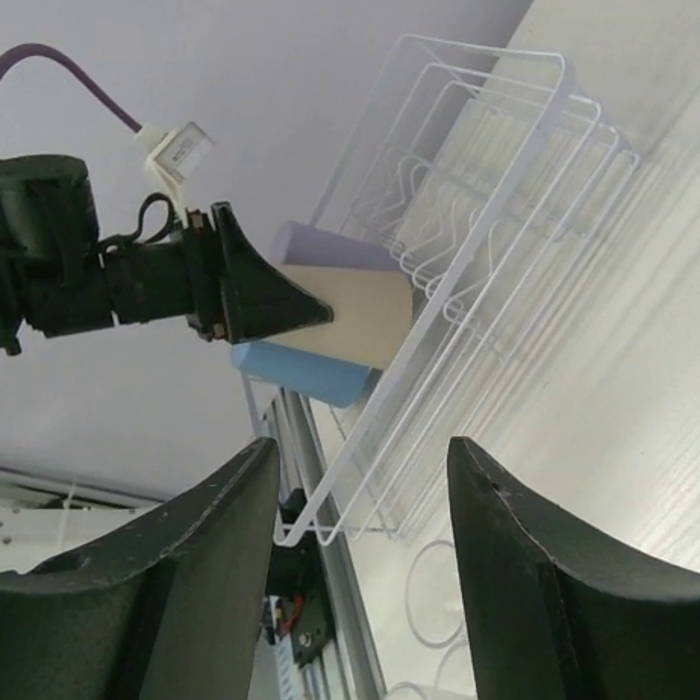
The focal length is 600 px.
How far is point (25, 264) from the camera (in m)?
0.385
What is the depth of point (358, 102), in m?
0.689
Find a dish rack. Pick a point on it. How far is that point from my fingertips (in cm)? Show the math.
Where the fingertips would meet: pixel (362, 449), depth ≈ 14.9 cm
Dish rack: pixel (484, 170), depth ≈ 59.4 cm
Ahead = object depth - fingertip depth = 59.4 - 14.9 = 44.5 cm
Right of the fingertips ≈ 11.1 cm
Down from the fingertips ≈ -21.9 cm
Straight-line distance = √(ahead² + right² + down²) = √(44.5² + 11.1² + (-21.9)²) = 50.8 cm
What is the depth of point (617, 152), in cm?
43.9
